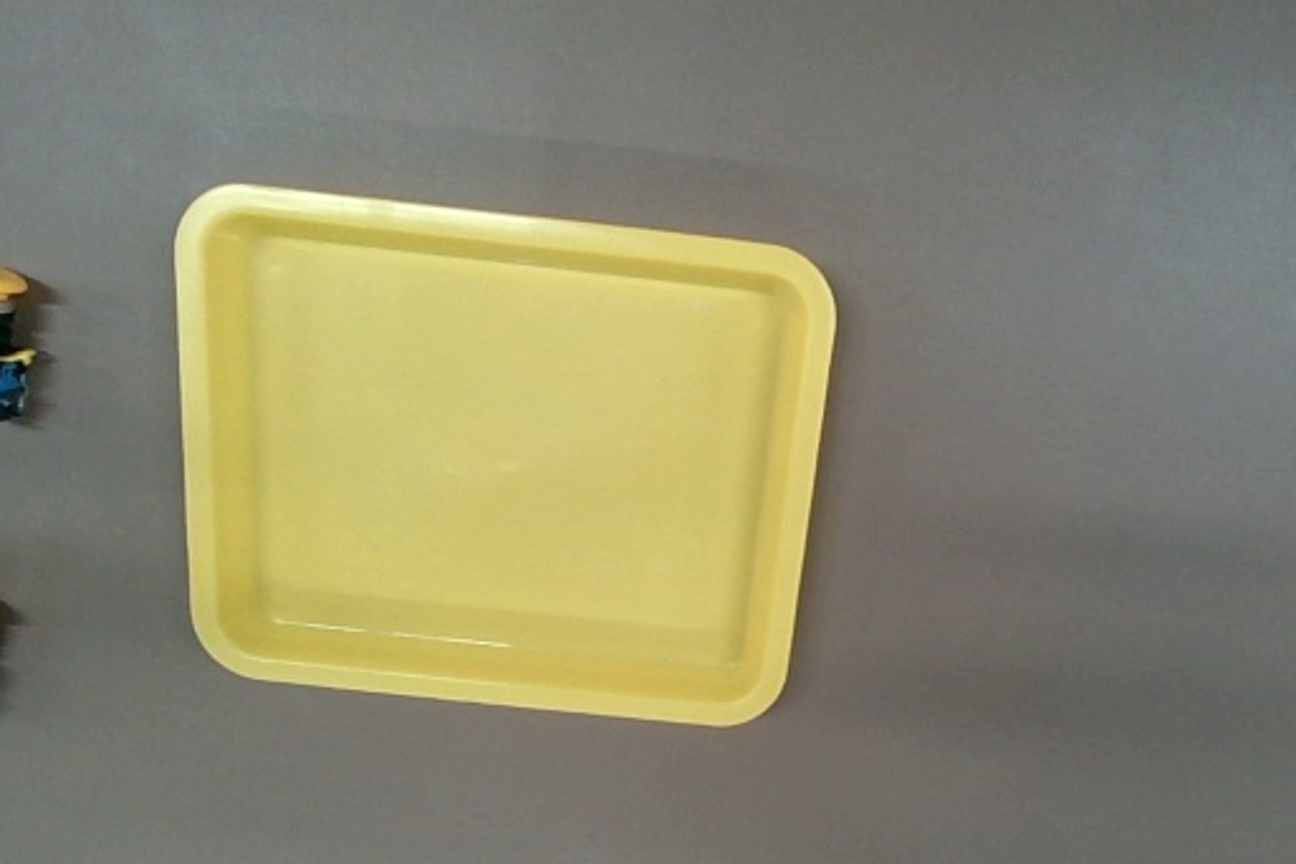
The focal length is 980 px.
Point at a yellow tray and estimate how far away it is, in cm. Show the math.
Location: (501, 486)
Endpoints: (183, 424), (815, 495)
Size in pixels = √((815 − 183)² + (495 − 424)²) = 636 px
Actual size ≈ 33.5 cm
Distance from the camera = focal length × actual size ÷ size in pixels = 980 × 33.5 ÷ 636 = 51.6 cm
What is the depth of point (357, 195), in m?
0.503
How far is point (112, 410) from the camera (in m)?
0.535
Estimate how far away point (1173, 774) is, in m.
0.598
